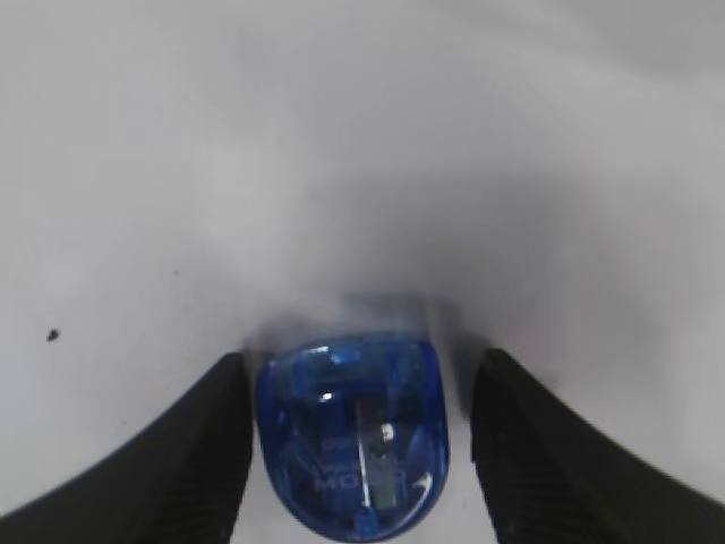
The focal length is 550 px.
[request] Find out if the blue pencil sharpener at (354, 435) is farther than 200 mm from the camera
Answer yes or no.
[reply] no
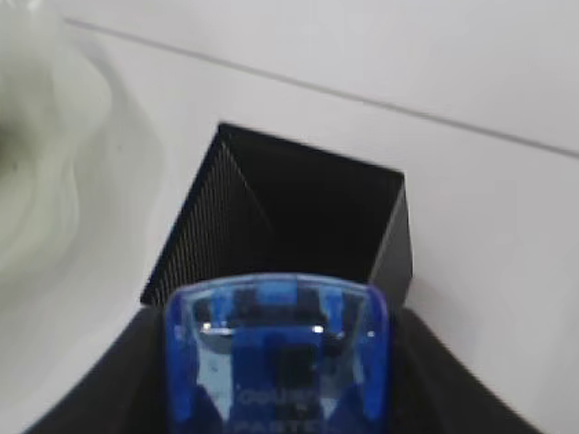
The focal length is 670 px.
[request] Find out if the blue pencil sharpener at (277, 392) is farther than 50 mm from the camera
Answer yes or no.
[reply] yes
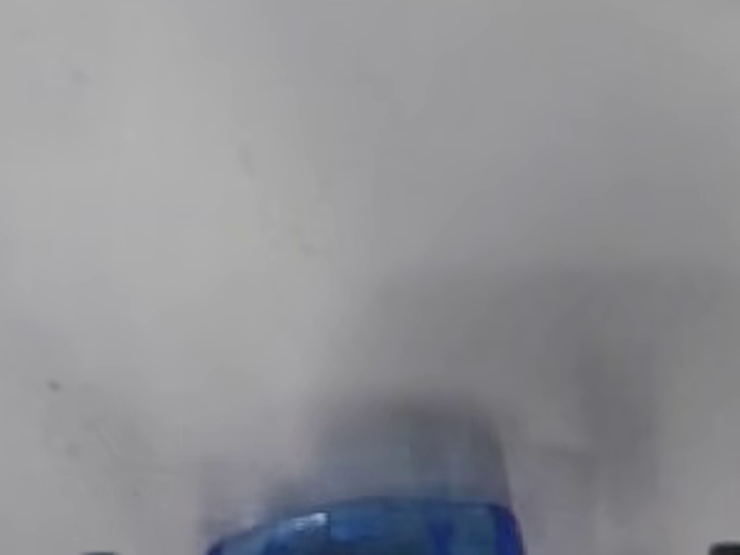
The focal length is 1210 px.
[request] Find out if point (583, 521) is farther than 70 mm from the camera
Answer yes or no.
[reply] yes
